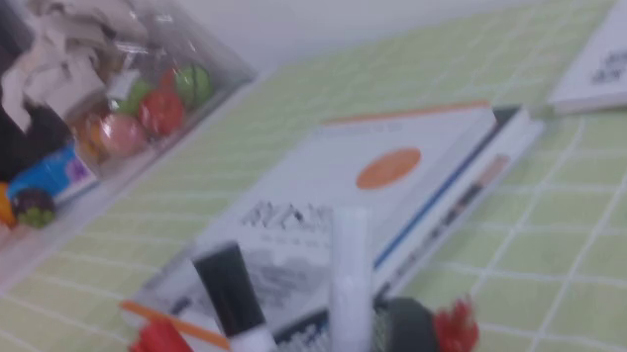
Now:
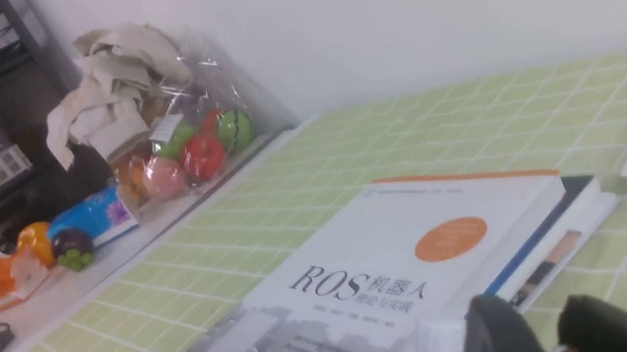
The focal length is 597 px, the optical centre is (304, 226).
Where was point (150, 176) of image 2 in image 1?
[108, 133]
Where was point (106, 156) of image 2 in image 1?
[62, 115]
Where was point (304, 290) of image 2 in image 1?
[253, 224]
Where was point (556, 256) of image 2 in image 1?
[485, 178]
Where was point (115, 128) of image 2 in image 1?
[70, 86]
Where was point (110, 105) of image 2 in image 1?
[64, 64]
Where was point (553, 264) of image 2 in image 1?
[481, 185]
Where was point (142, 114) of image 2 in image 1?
[98, 72]
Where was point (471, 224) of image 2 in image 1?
[407, 154]
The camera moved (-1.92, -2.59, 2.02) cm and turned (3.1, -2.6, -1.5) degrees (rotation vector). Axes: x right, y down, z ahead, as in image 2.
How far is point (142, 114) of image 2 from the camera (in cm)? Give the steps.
Same point in image 1: (98, 72)
Lens distortion: small
Corrected for the turn = (98, 72) rotated by (-3.1, 2.6, 1.5) degrees = (134, 103)
Parallax in y = 103 - 114 = -11 px
Pixels from centre = 103 - 226 = -123 px
Depth = (focal length · move down - pixels from centre · move ahead) / parallax = (597 · (-2.59) - (-123) · 2.02) / (-11) = (-1546.23 - (-248.46)) / (-11) = -1297.77 / (-11) = 118.0 cm
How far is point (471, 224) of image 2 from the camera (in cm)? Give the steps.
Same point in image 1: (407, 154)
Lens distortion: small
Corrected for the turn = (407, 154) rotated by (-3.1, 2.6, 1.5) degrees = (436, 189)
Parallax in x = 436 - 471 = -35 px
Pixels from centre = 436 - 304 = 132 px
Depth = (focal length · move right - pixels from centre · move ahead) / parallax = (597 · (-1.92) - 132 · 2.02) / (-35) = (-1146.24 - 266.64) / (-35) = -1412.88 / (-35) = 40.4 cm
